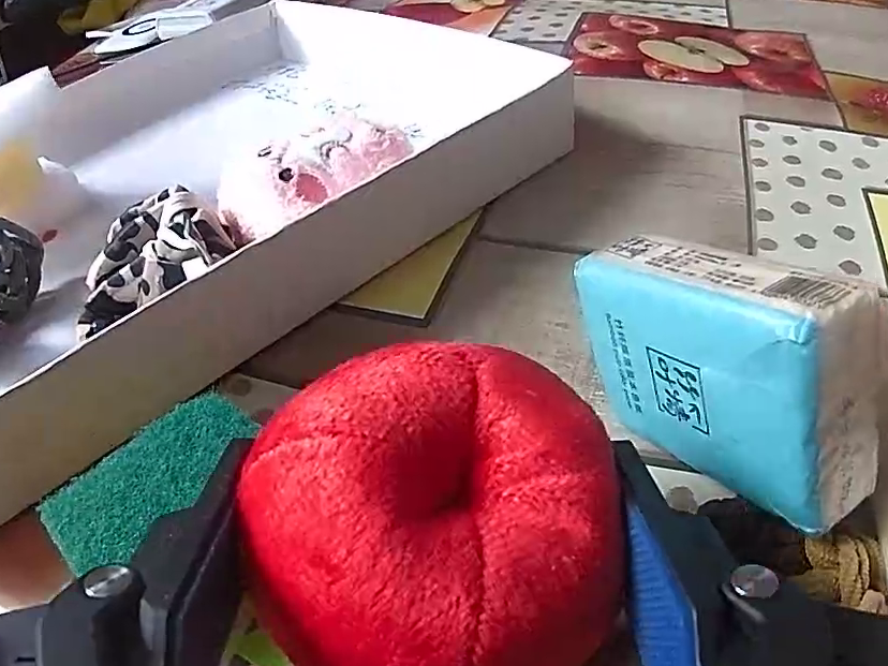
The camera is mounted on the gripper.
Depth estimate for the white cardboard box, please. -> 7.2 inches
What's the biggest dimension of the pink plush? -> 2.6 inches
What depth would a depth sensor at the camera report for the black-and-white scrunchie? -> 7.9 inches
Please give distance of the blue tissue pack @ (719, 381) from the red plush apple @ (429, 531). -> 2.7 inches
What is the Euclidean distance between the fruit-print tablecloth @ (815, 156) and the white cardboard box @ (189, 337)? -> 10.8 inches
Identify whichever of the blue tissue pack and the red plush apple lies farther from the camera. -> the blue tissue pack
